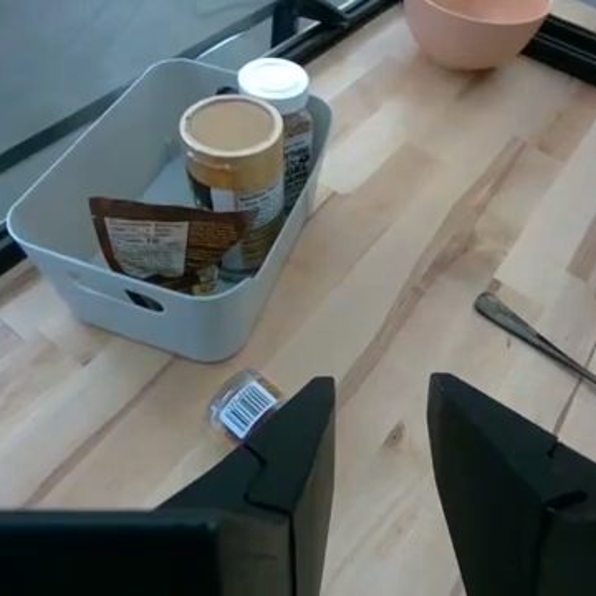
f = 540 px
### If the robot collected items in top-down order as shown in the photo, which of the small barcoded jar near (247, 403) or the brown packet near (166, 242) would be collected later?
The small barcoded jar.

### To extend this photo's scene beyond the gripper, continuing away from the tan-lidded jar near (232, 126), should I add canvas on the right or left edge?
Right.

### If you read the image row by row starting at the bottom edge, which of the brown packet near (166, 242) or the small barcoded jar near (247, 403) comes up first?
The small barcoded jar.

